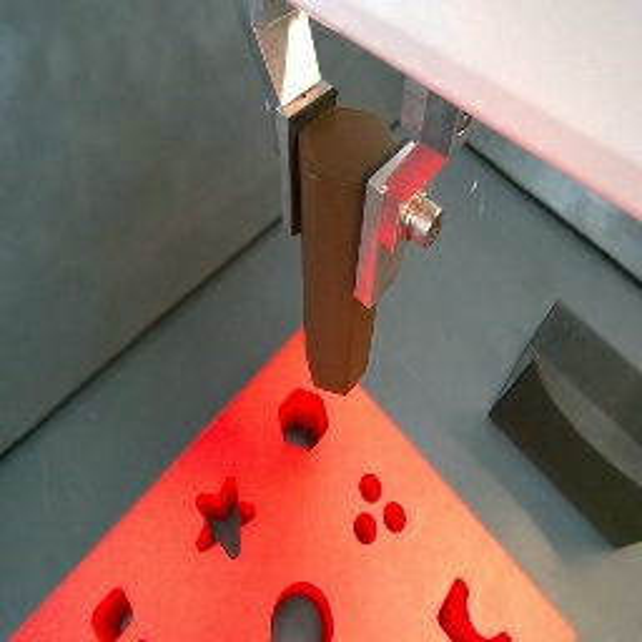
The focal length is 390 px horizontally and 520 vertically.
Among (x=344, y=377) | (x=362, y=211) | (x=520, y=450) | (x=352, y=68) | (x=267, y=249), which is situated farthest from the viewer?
(x=352, y=68)

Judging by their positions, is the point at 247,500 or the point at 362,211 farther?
the point at 247,500

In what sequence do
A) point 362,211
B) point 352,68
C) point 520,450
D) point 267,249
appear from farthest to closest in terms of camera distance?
point 352,68, point 267,249, point 520,450, point 362,211

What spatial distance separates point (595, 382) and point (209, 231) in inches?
14.43

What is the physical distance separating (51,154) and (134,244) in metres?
0.074

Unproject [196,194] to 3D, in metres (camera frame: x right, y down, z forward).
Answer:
(-0.106, -0.089, 0.357)

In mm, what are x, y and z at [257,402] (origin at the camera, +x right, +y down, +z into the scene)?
(-40, 42, 278)

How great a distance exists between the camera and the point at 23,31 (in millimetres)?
272

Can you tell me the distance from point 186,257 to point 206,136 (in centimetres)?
8.4

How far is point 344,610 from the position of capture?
227 millimetres

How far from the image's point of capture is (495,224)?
17.76 inches

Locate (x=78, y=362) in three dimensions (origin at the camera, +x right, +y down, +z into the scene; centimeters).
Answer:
(-18.8, 2.3, 31.2)

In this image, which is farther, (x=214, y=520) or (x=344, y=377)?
(x=214, y=520)

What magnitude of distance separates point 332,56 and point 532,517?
15.13 inches

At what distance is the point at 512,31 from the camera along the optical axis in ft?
0.220

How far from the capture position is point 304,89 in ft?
0.439

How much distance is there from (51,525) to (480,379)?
14.06 inches

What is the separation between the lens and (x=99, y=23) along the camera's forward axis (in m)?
0.298

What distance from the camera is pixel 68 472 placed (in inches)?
11.52

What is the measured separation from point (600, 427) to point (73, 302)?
45.0 cm

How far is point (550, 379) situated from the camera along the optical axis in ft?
1.181

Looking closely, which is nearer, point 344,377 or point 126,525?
point 344,377

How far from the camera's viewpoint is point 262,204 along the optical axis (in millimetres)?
402
